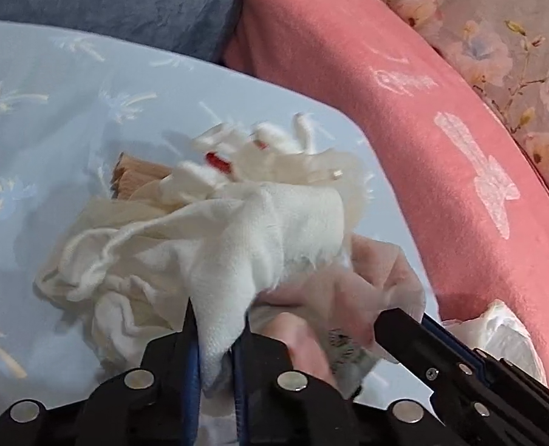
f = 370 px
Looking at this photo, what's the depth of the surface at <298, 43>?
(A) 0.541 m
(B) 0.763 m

(A)

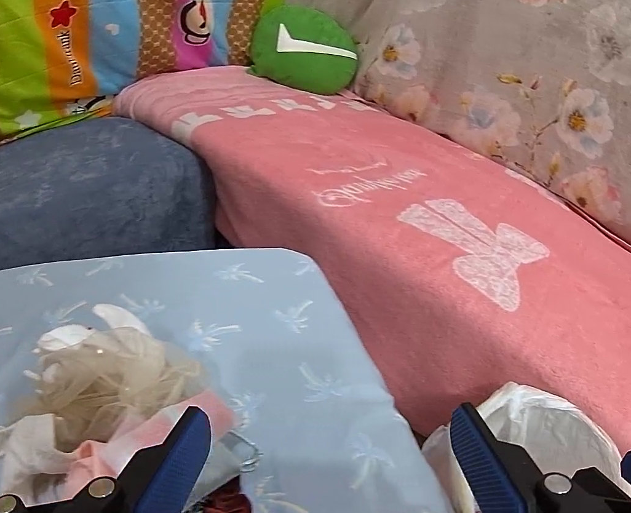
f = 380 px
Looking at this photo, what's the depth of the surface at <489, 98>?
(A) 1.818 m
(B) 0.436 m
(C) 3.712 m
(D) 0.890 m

(D)

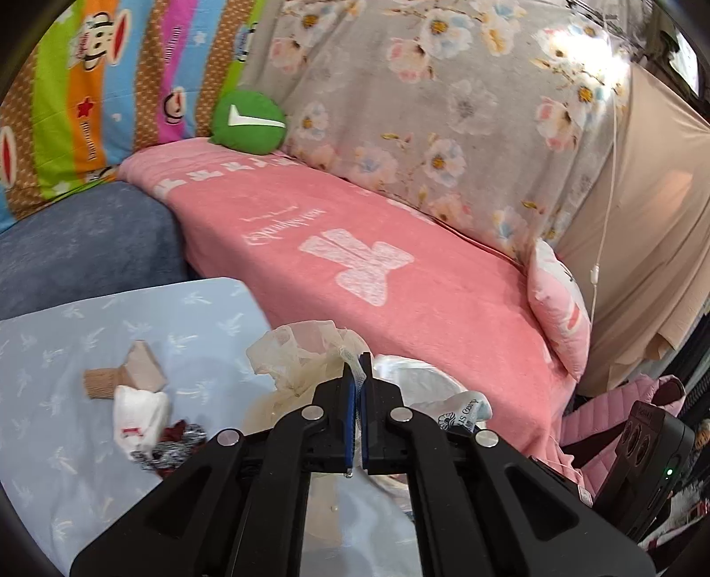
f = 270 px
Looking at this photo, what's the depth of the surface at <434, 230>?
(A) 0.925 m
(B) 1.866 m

(A)

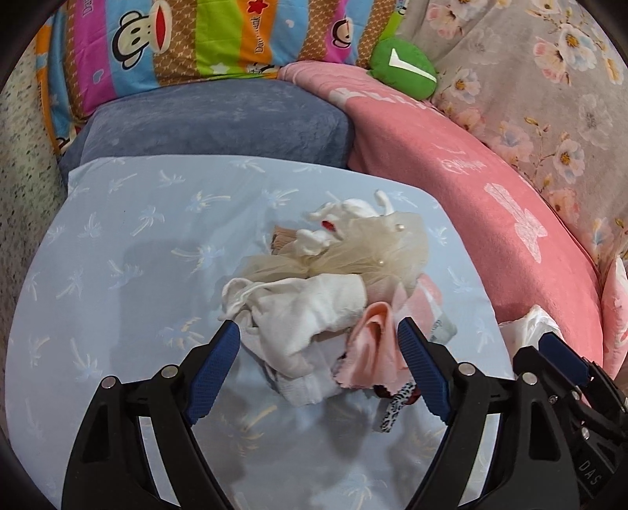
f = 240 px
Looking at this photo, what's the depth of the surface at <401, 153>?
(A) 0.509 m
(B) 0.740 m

(A)

